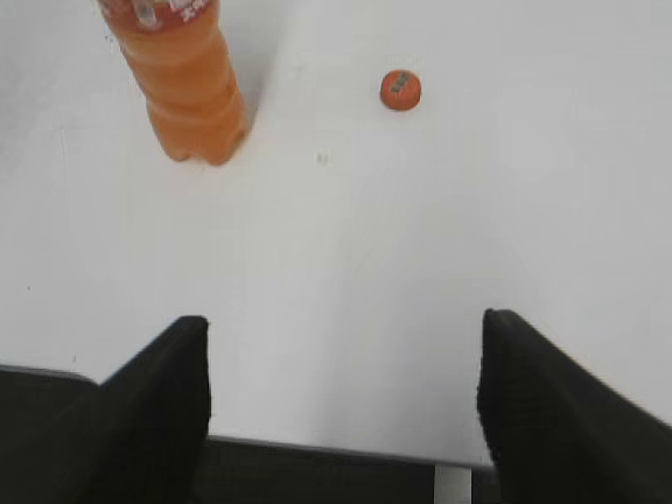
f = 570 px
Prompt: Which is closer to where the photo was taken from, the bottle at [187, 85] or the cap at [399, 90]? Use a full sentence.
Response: The nearer to the camera, of the bottle at [187, 85] and the cap at [399, 90], is the bottle.

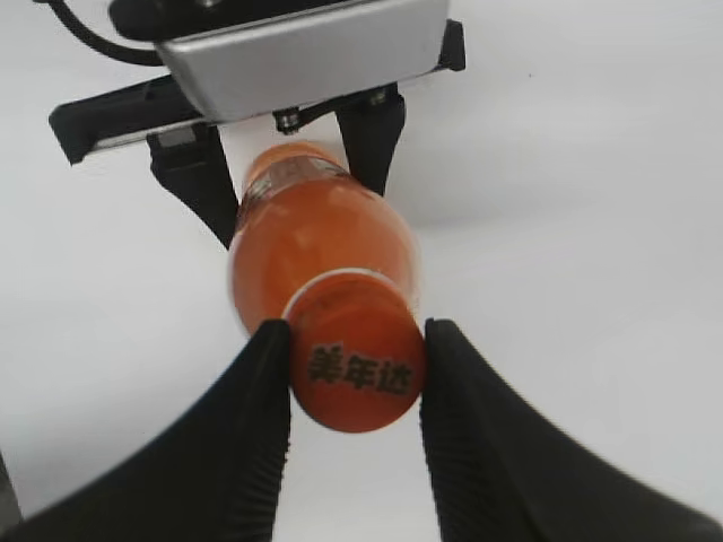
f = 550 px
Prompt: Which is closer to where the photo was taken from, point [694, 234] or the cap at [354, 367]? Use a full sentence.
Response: The nearer to the camera, of point [694, 234] and the cap at [354, 367], is the cap at [354, 367].

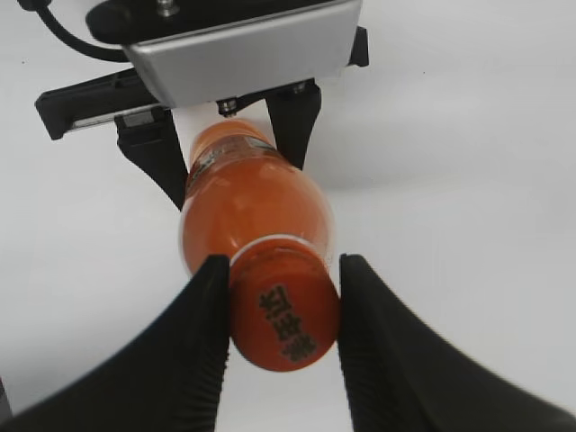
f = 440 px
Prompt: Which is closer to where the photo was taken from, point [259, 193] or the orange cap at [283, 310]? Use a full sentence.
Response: The nearer to the camera, of point [259, 193] and the orange cap at [283, 310], is the orange cap at [283, 310].

